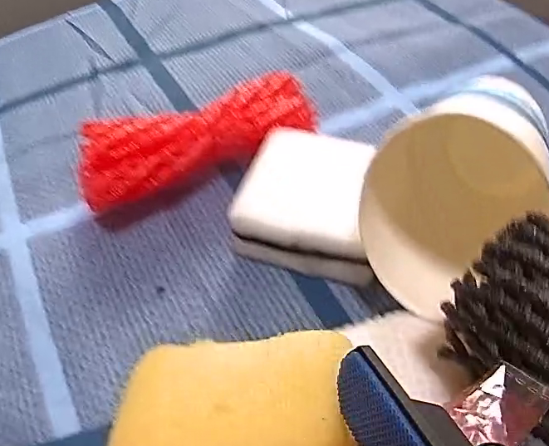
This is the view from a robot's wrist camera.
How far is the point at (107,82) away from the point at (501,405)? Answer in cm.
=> About 27 centimeters
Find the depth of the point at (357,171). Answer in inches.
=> About 8 inches
